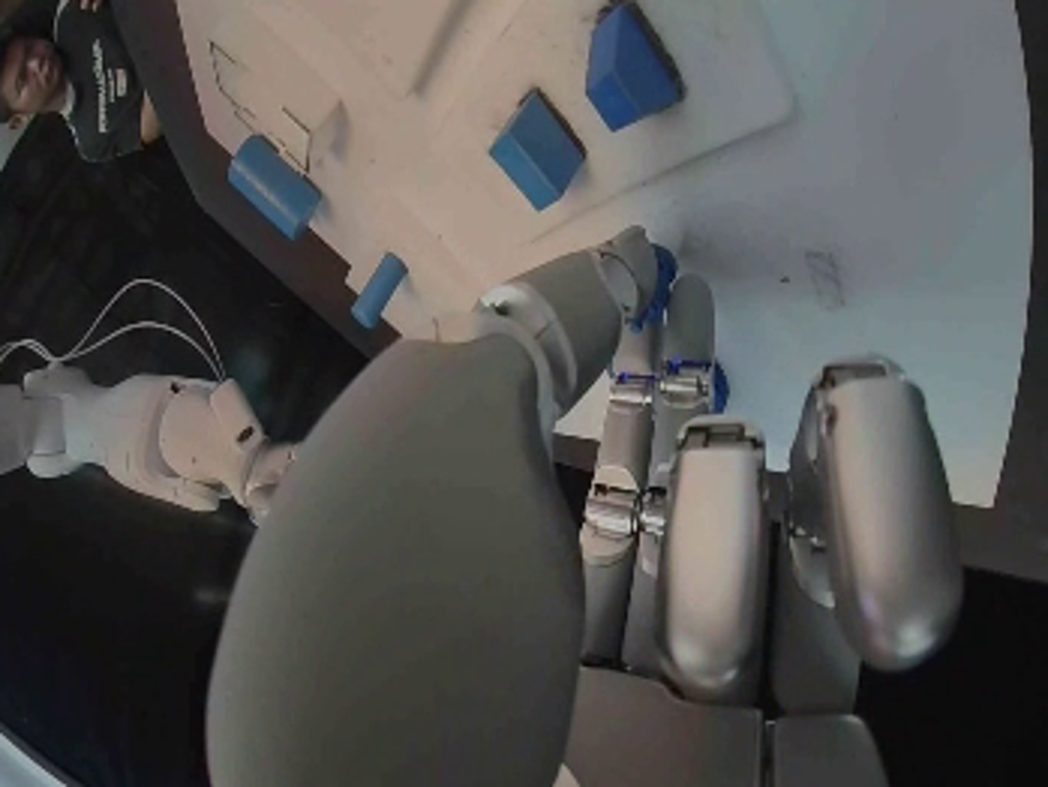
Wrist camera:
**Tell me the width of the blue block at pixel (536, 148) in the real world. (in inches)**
approx. 0.8 in

